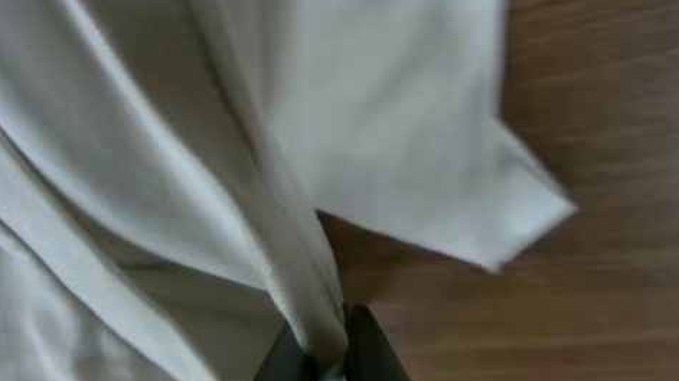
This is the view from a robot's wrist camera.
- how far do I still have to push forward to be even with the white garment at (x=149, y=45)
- 0.037 m
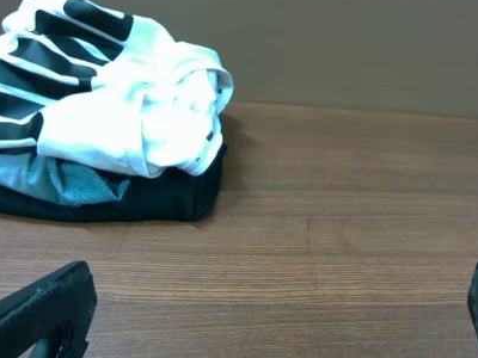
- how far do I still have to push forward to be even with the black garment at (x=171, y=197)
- 0.223 m
